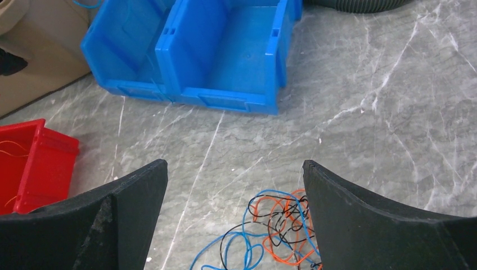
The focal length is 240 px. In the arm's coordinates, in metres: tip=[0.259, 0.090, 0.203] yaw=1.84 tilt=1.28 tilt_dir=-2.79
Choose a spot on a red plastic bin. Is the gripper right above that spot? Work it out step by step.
Red plastic bin: pixel (39, 151)
Where the gripper would land: (278, 203)
Gap right in the picture ≈ -0.350 m
Gap up in the picture ≈ 0.076 m
Picture right, in the arm's axes = (cos(yaw), sin(yaw)) = (cos(1.84), sin(1.84)) = (-0.266, 0.964)
Picture up, in the arm's axes = (-sin(yaw), cos(yaw)) = (-0.964, -0.266)
Move = gap right × picture right + gap up × picture up = -0.350 × (-0.266, 0.964) + 0.076 × (-0.964, -0.266) = (0.020, -0.358) m
New position = tip + move = (0.259, 0.090) + (0.020, -0.358) = (0.279, -0.268) m
Distance to move = √(0.020² + (-0.358)²) = 0.359 m
Lined up (within 0.02 m)? 0.359 ≥ 0.02, so no
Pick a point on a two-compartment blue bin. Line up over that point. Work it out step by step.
Two-compartment blue bin: pixel (216, 67)
Where the gripper would land: (278, 203)
Gap right in the picture ≈ -0.096 m
Gap up in the picture ≈ 0.232 m
Picture right, in the arm's axes = (cos(yaw), sin(yaw)) = (cos(1.84), sin(1.84)) = (-0.266, 0.964)
Picture up, in the arm's axes = (-sin(yaw), cos(yaw)) = (-0.964, -0.266)
Move = gap right × picture right + gap up × picture up = -0.096 × (-0.266, 0.964) + 0.232 × (-0.964, -0.266) = (-0.198, -0.154) m
New position = tip + move = (0.259, 0.090) + (-0.198, -0.154) = (0.061, -0.064) m
Distance to move = √((-0.198)² + (-0.154)²) = 0.251 m
Lined up to begin with (within 0.02 m)? 0.251 ≥ 0.02, so no
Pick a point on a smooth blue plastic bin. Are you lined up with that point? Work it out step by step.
Smooth blue plastic bin: pixel (223, 47)
Where the gripper would land: (278, 203)
Gap right in the picture ≈ -0.084 m
Gap up in the picture ≈ 0.273 m
Picture right, in the arm's axes = (cos(yaw), sin(yaw)) = (cos(1.84), sin(1.84)) = (-0.266, 0.964)
Picture up, in the arm's axes = (-sin(yaw), cos(yaw)) = (-0.964, -0.266)
Move = gap right × picture right + gap up × picture up = -0.084 × (-0.266, 0.964) + 0.273 × (-0.964, -0.266) = (-0.241, -0.154) m
New position = tip + move = (0.259, 0.090) + (-0.241, -0.154) = (0.018, -0.064) m
Distance to move = √((-0.241)² + (-0.154)²) = 0.286 m
Lined up (within 0.02 m)? 0.286 ≥ 0.02, so no
